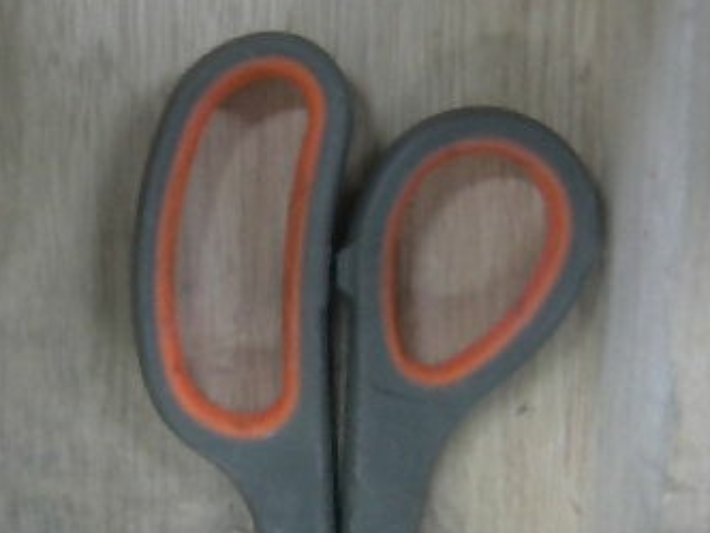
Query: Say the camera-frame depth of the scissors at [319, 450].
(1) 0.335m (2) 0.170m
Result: 2
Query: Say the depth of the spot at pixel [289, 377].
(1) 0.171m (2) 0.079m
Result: 1
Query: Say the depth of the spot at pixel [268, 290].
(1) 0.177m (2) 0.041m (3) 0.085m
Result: 1
